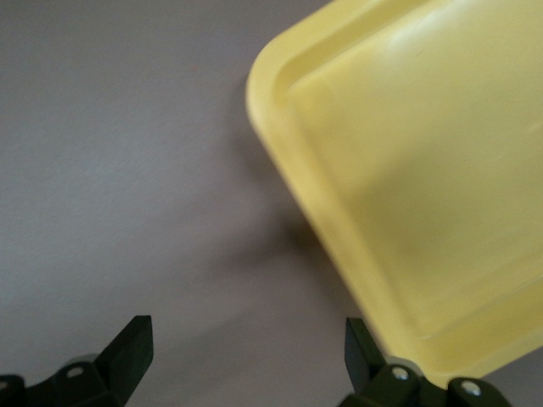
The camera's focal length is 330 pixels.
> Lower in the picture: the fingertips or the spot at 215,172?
the fingertips
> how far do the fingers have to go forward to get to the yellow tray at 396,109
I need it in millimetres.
69 mm
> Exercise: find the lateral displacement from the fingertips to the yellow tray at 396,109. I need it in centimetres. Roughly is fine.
9 cm to the right
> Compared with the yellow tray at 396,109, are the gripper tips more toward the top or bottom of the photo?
bottom
